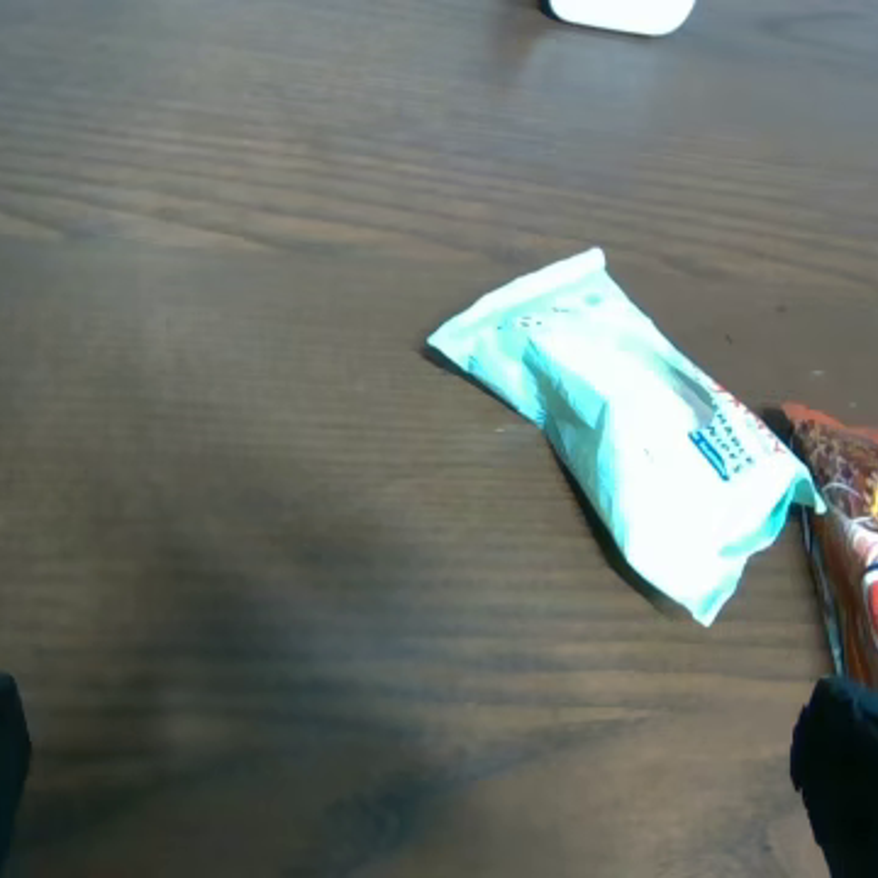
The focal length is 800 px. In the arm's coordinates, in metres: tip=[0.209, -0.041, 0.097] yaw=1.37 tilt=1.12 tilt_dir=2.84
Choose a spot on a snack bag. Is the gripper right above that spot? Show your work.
Snack bag: pixel (869, 462)
Spot straight below the gripper: (305, 870)
Offset right in the picture ≈ 0.170 m
Offset up in the picture ≈ 0.118 m
Picture right, in the arm's axes = (cos(yaw), sin(yaw)) = (cos(1.37), sin(1.37)) = (0.199, 0.980)
Picture up, in the arm's axes = (-sin(yaw), cos(yaw)) = (-0.980, 0.199)
Move = offset right × picture right + offset up × picture up = 0.170 × (0.199, 0.980) + 0.118 × (-0.980, 0.199) = (-0.082, 0.190) m
Target = tip + move = (0.209, -0.041) + (-0.082, 0.190) = (0.127, 0.149) m
Length of the move = √((-0.082)² + 0.190²) = 0.207 m
Lined up (within 0.02 m)? 0.207 ≥ 0.02, so no
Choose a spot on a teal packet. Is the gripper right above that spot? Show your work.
Teal packet: pixel (696, 479)
Spot straight below the gripper: (305, 870)
Offset right in the picture ≈ 0.102 m
Offset up in the picture ≈ 0.099 m
Picture right, in the arm's axes = (cos(yaw), sin(yaw)) = (cos(1.37), sin(1.37)) = (0.199, 0.980)
Picture up, in the arm's axes = (-sin(yaw), cos(yaw)) = (-0.980, 0.199)
Move = offset right × picture right + offset up × picture up = 0.102 × (0.199, 0.980) + 0.099 × (-0.980, 0.199) = (-0.077, 0.120) m
Target = tip + move = (0.209, -0.041) + (-0.077, 0.120) = (0.132, 0.079) m
Length of the move = √((-0.077)² + 0.120²) = 0.143 m
Lined up (within 0.02 m)? 0.143 ≥ 0.02, so no
